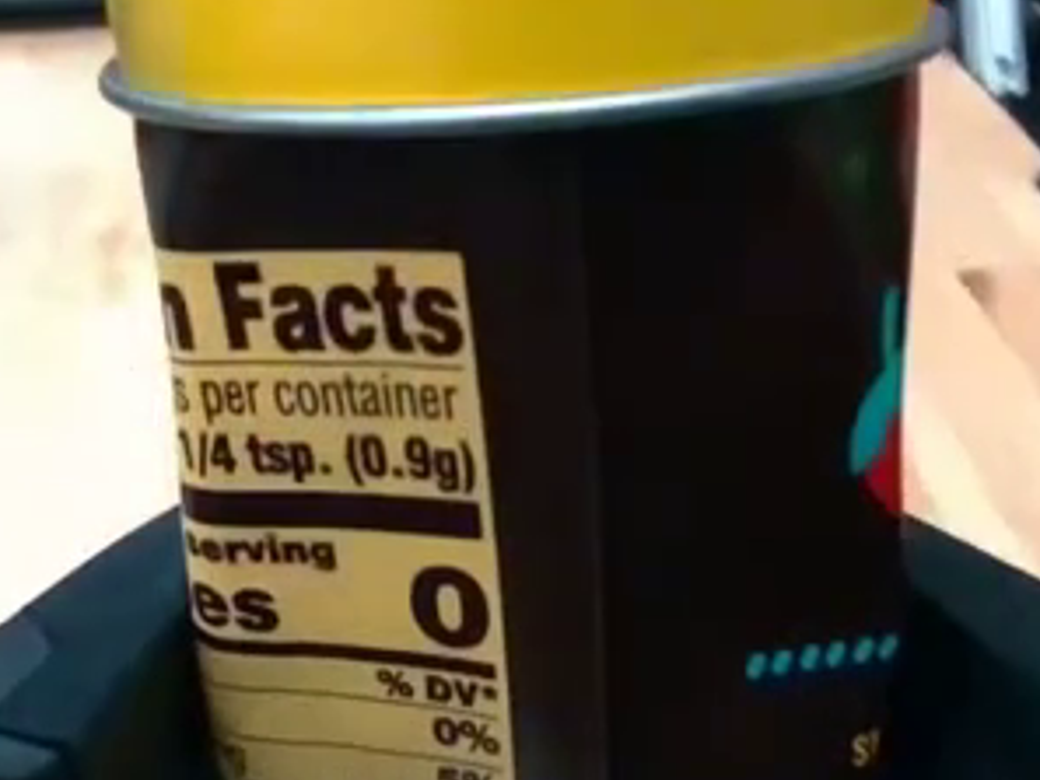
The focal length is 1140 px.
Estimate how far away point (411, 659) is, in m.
0.071
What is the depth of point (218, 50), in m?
0.060
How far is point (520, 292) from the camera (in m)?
0.062
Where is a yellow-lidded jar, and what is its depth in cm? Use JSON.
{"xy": [537, 365], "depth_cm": 6.3}
